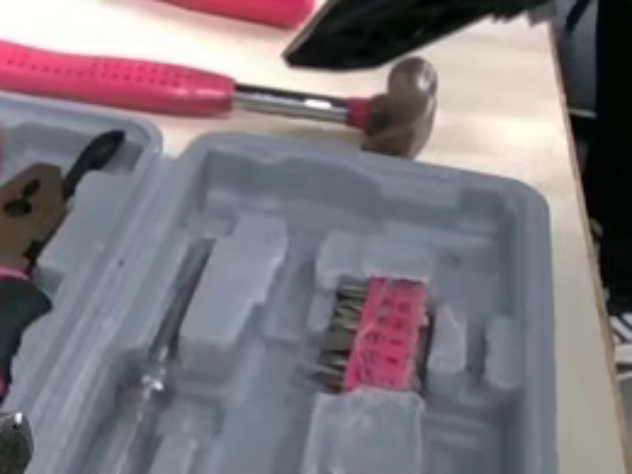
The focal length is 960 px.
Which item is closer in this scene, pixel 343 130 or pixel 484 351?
pixel 484 351

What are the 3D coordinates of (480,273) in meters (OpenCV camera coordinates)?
(0.049, 0.011, 0.295)

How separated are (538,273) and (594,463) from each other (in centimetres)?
6.3

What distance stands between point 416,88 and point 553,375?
0.152m

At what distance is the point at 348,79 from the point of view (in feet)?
1.342

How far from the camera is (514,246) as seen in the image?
0.308 meters

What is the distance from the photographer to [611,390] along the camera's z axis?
278 millimetres

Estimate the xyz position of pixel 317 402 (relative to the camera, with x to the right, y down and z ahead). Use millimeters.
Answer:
(0, 42, 242)

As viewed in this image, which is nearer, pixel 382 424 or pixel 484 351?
pixel 382 424

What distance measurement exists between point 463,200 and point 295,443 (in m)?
0.120

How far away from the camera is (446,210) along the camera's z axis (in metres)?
0.319

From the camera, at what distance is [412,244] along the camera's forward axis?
300 mm

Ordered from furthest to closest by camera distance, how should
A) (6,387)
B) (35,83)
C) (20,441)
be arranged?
(35,83)
(6,387)
(20,441)

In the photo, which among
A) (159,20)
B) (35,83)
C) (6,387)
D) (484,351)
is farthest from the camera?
(159,20)

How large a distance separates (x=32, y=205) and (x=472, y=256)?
0.445 feet

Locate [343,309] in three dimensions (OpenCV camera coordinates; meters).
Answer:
(0.007, 0.021, 0.273)

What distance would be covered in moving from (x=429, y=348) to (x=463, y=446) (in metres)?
0.035

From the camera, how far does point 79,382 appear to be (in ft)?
0.765

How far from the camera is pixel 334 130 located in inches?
15.05

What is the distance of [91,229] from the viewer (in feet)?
0.941

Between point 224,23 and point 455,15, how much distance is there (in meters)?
0.141

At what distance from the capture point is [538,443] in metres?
0.234
